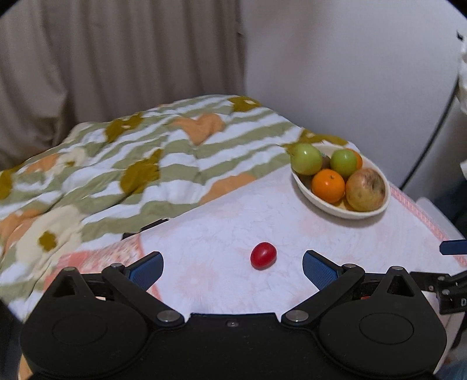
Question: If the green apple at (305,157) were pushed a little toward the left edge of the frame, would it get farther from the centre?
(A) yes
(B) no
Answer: B

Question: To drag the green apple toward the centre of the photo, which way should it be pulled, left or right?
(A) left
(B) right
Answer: A

